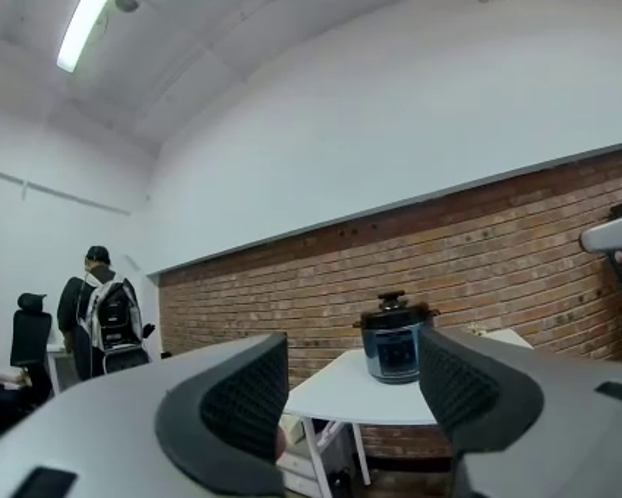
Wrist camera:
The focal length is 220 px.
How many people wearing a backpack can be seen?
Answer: One
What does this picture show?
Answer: Seen between two gripper jaws, an electric pressure cooker sits on a white table by a brick wall, while a person with a backpack stands off to the left.
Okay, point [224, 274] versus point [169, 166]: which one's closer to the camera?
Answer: Pretty sure it's point [224, 274].
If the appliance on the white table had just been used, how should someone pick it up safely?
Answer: By its side handles, once cooled
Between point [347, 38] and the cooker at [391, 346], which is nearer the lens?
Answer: The cooker at [391, 346] sits closer.
